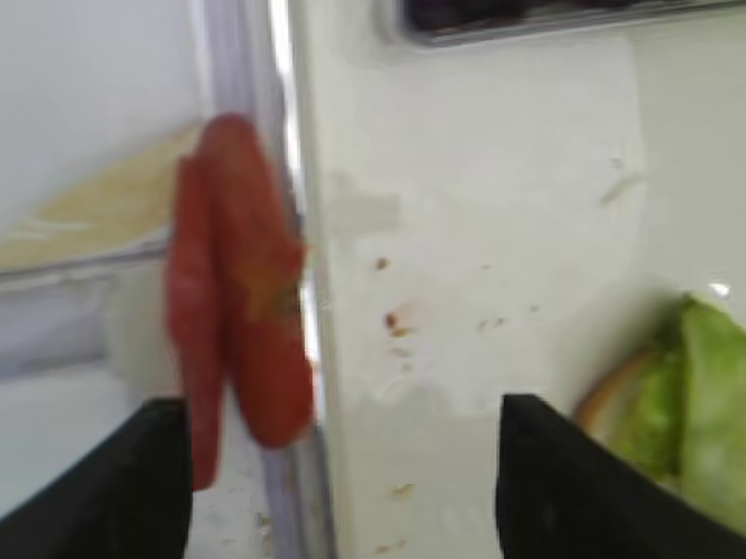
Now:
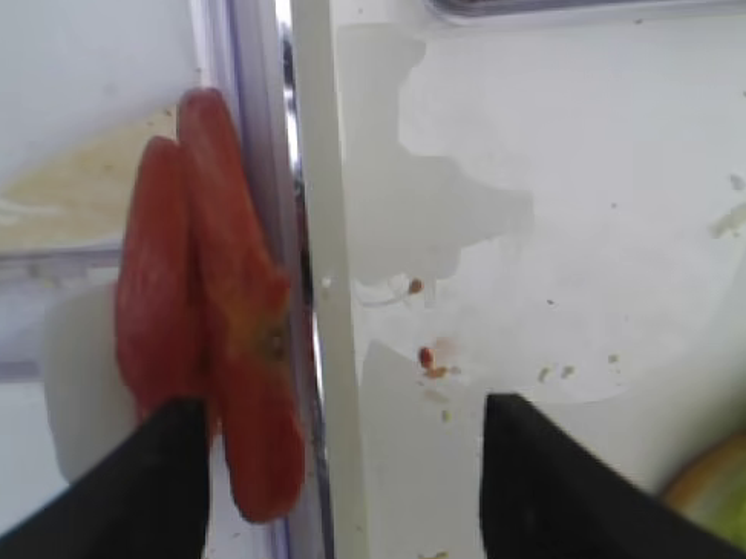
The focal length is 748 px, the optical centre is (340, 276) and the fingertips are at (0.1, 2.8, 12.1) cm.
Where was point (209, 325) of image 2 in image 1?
[229, 299]
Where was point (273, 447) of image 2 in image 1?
[293, 380]
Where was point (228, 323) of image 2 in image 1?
[249, 293]
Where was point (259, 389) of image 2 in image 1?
[280, 337]
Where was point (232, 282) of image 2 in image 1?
[257, 257]
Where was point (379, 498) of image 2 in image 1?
[357, 442]
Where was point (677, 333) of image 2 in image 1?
[581, 284]
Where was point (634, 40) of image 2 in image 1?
[541, 59]
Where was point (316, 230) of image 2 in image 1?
[309, 222]
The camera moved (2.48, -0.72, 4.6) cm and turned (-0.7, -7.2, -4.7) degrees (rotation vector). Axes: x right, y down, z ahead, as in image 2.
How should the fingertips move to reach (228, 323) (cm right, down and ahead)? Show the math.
Match in image 1: (249, 293)
Lens distortion: small
Corrected for the turn = (249, 293) rotated by (0.7, 7.2, 4.7) degrees = (343, 280)
Parallax in x = 343 − 228 = 115 px
Pixels from centre = 343 − 340 = 3 px
Depth = (focal length × move right − pixels from centre × move ahead) ÷ parallax = (748 × 2.48 − 3 × 4.6) ÷ 115 = (1855.04 − 13.8) ÷ 115 = 1841.24 ÷ 115 = 16.0 cm
Right of the camera = (x − centre x) × depth ÷ focal length = (228 − 340) × 16.0 ÷ 748 = -2.4 cm
Down from the camera = (y − centre y) × depth ÷ focal length = (323 − 276) × 16.0 ÷ 748 = 1.0 cm
Offset = (right, down, depth) − fingertips = (-2.4, 1.0, 16.0) − (0.1, 2.8, 12.1) = (-2.5, -1.8, 3.9) cm
Between the fingers? no
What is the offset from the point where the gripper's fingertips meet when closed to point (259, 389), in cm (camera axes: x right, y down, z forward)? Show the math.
Match in image 1: (280, 337)
Lens distortion: small
Corrected for the turn = (280, 337) rotated by (0.7, 7.2, 4.7) degrees = (370, 326)
Parallax in x = 370 − 259 = 111 px
Pixels from centre = 370 − 340 = 30 px
Depth = (focal length × move right − pixels from centre × move ahead) ÷ parallax = (748 × 2.48 − 30 × 4.6) ÷ 111 = (1855.04 − 138) ÷ 111 = 1717.04 ÷ 111 = 15.5 cm
Right of the camera = (x − centre x) × depth ÷ focal length = (259 − 340) × 15.5 ÷ 748 = -1.7 cm
Down from the camera = (y − centre y) × depth ÷ focal length = (389 − 276) × 15.5 ÷ 748 = 2.3 cm
Offset = (right, down, depth) − fingertips = (-1.7, 2.3, 15.5) − (0.1, 2.8, 12.1) = (-1.8, -0.5, 3.4) cm
Between the fingers? no
